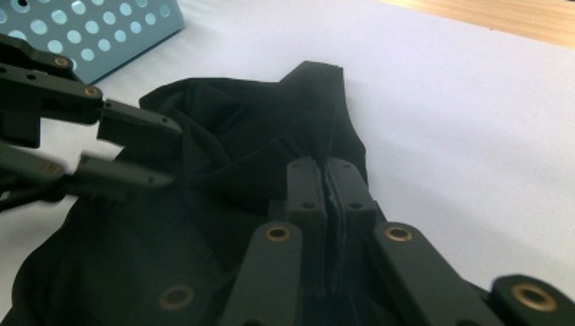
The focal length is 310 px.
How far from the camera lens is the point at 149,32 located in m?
0.274

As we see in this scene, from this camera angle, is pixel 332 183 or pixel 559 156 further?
pixel 559 156

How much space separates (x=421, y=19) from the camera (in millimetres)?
243

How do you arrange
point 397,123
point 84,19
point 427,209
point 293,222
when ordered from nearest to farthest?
point 293,222, point 427,209, point 397,123, point 84,19

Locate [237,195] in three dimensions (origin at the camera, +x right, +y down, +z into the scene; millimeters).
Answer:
(-27, 17, 166)

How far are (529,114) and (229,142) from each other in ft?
0.570

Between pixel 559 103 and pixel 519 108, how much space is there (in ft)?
0.070

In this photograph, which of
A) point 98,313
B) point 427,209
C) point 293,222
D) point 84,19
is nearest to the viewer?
point 293,222

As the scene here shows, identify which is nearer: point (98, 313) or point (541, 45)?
point (98, 313)

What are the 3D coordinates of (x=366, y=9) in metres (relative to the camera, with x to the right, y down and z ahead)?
(0.067, -0.130, 0.264)

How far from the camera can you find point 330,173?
0.100 meters

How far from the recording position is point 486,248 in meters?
0.136

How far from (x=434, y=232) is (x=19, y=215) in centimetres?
23.7

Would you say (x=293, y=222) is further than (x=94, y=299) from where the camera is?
No

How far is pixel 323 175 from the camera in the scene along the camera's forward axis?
108 millimetres

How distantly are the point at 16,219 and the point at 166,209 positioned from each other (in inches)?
4.02

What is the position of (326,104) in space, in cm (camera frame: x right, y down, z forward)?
(2.3, -3.5, 18.9)

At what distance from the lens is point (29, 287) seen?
142mm

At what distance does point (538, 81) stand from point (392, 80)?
8.4 cm

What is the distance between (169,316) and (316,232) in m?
0.039

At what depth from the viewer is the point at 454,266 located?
134 mm

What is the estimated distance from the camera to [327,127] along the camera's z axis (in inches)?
6.78

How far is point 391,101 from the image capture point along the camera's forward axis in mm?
196
